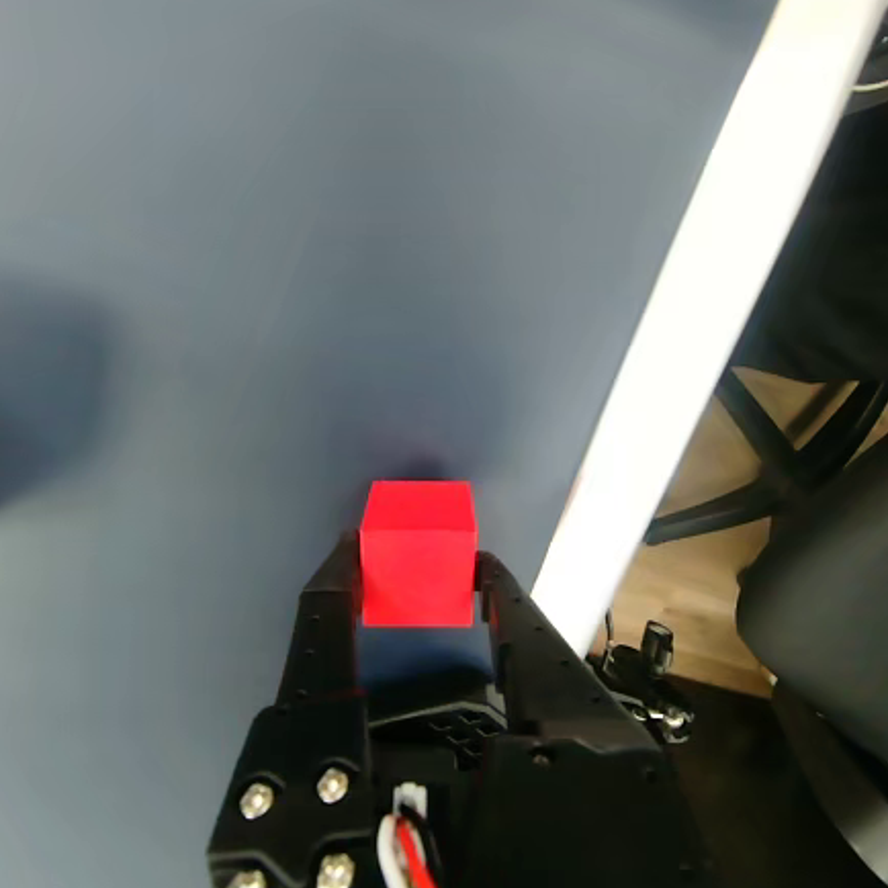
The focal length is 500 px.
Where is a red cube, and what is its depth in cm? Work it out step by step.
Location: (420, 524)
Opposite edges: (418, 481), (418, 627)
Size in the image = 627 − 481 = 146 px
True size ≈ 4.2 cm
Depth = focal length × true size / size in the image = 500 × 4.2 / 146 = 14.4 cm
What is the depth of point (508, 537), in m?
0.184
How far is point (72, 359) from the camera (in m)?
0.161
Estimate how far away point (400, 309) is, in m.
0.164
